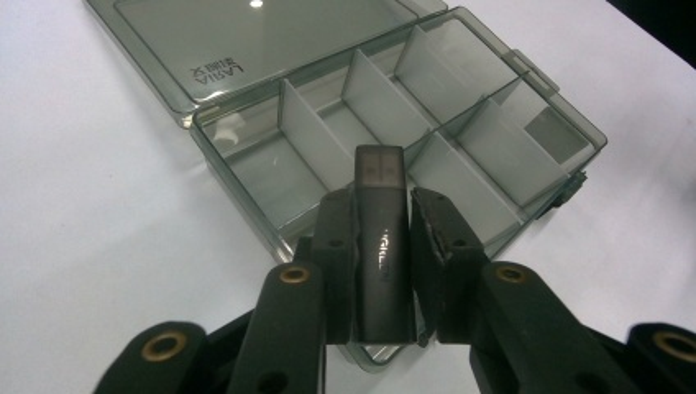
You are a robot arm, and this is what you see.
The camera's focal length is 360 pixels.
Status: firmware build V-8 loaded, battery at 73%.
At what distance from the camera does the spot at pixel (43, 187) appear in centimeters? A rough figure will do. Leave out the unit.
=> 17
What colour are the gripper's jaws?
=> Black
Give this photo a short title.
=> Gripper holding a USB stick over a divided box
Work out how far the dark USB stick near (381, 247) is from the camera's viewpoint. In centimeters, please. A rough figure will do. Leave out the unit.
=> 9
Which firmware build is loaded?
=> V-8
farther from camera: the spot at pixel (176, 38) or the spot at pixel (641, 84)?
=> spot at pixel (641, 84)
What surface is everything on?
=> It's on a plain, white surface.
